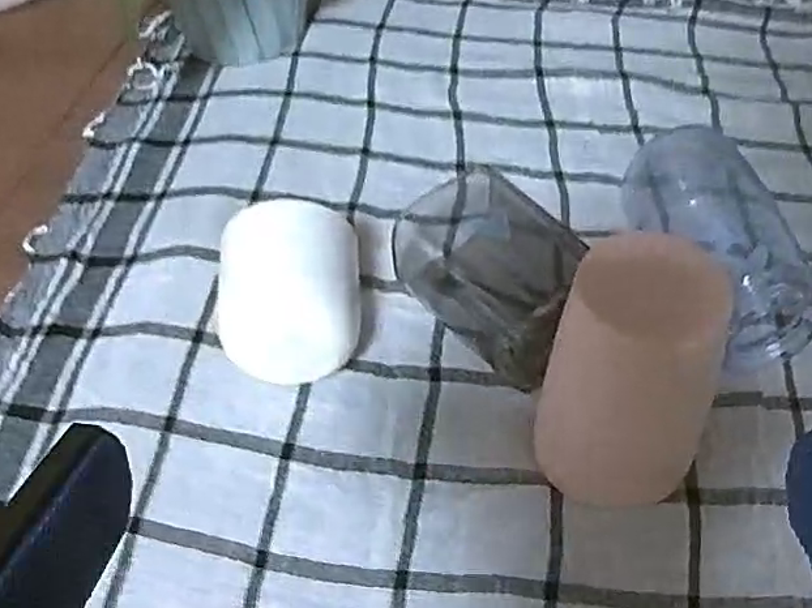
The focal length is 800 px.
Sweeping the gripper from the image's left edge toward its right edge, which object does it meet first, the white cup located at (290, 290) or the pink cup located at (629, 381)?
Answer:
The white cup.
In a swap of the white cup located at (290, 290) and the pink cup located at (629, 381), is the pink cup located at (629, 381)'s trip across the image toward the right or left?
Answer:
Left.
